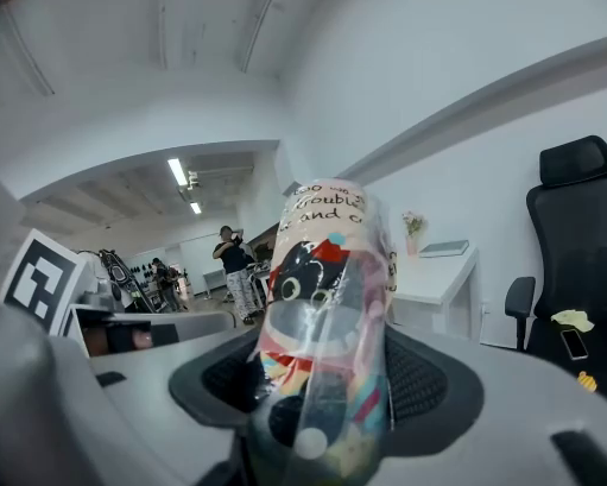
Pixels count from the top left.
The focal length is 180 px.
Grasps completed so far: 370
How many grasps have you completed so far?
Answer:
I have completed 370 grasps so far.
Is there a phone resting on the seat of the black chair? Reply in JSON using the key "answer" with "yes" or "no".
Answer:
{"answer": "yes"}
Of the two, the spot at pixel column 252, row 279 and the spot at pixel column 280, row 300, which is closest to the camera?
Answer:
Pretty sure it's the spot at pixel column 280, row 300.
The spot at pixel column 270, row 204 is how far from the camera?
Answer:
That's 3.14 m.
What distance separates the spot at pixel column 274, row 87 from the camera?
Answer:
It's roughly 1.70 m from the lens.
What distance is the sleeve at column 323, row 332 from the camera at?
Answer:
The camera is 0.06 m from the sleeve at column 323, row 332.
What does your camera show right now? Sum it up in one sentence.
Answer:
A wide-angle view of a bright white workspace, with a clear-wrapped, colourful cartoon-printed item up close, a black office chair and a white desk on the right, and people in the background.
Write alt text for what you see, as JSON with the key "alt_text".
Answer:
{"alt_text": "Wide-angle view of a white-walled room with a cartoon-printed wrapped item in the foreground, a black office chair to the right and people in the distance"}
